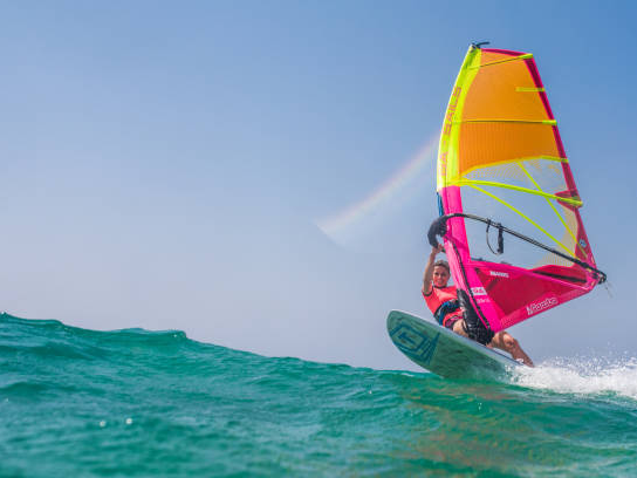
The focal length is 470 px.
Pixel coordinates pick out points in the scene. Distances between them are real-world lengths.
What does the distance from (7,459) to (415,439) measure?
10.1ft

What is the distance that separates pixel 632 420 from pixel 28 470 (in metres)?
5.98

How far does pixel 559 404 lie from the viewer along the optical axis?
18.4ft

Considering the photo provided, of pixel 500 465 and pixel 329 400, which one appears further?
pixel 329 400

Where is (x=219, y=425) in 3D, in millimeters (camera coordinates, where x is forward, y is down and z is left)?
(4198, 1655, 875)

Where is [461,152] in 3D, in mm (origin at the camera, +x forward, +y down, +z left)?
(8790, -1598, -2667)

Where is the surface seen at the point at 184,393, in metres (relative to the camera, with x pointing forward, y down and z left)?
(5.59, 1.82, 1.58)

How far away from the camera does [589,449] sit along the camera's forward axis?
170 inches

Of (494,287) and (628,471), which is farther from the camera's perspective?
(494,287)

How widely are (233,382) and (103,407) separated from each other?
233 centimetres

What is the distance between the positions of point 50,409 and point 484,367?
226 inches

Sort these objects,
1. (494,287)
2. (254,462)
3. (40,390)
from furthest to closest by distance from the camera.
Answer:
(494,287)
(40,390)
(254,462)

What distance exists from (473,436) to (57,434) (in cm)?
351

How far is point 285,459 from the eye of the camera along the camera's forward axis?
11.3ft

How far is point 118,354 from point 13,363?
78.5 inches

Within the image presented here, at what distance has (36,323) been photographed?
383 inches

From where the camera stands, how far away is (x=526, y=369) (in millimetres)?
7030

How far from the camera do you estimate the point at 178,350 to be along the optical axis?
8.96m

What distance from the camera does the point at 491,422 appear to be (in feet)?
15.8

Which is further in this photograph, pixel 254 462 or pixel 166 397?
pixel 166 397

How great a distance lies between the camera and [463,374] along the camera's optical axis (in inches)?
296

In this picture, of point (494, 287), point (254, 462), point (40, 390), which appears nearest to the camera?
point (254, 462)

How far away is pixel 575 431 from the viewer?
15.7 feet
